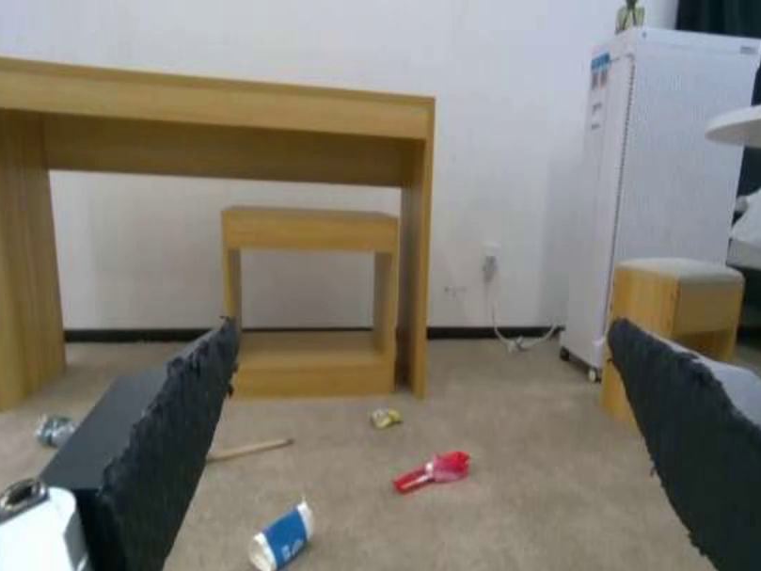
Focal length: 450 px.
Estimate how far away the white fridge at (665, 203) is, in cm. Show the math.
Physical span ~ 58.3 cm
Edge pixels: (580, 194), (728, 211)
Span in the image = sqrt((728 - 580)**2 + (211 - 194)**2) = 149 px
Depth = focal length * physical span / span in the image = 450 * 58.3 / 149 = 176.1 cm
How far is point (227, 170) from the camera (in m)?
1.732
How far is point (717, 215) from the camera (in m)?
1.821
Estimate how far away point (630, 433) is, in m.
1.500
